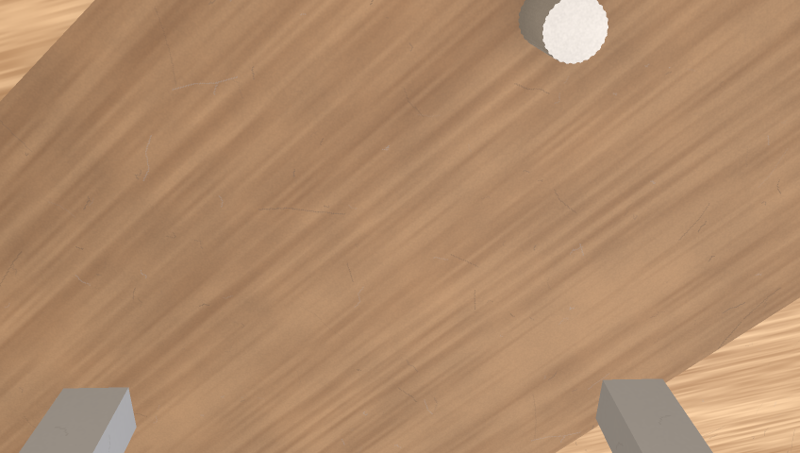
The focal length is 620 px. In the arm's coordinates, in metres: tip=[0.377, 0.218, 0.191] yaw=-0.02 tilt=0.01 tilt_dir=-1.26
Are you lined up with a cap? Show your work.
Cap: at (564, 27)
Spot straight below the gripper: (368, 184)
Error right in the image ≈ 0.056 m
Error up in the image ≈ 0.058 m
Image right, in the arm's axes = (cos(yaw), sin(yaw)) = (cos(-0.02), sin(-0.02)) = (1.000, -0.020)
Image up, in the arm's axes = (-sin(yaw), cos(yaw)) = (0.020, 1.000)
Move = error right · image right + error up · image up = 0.056 · (1.000, -0.020) + 0.058 · (0.020, 1.000) = (0.057, 0.057) m
Goal = tip + move = (0.377, 0.218) + (0.057, 0.057) = (0.434, 0.275) m
Length of the move = √(0.057² + 0.057²) = 0.081 m
Lined up (within 0.02 m)? 0.081 ≥ 0.02, so no
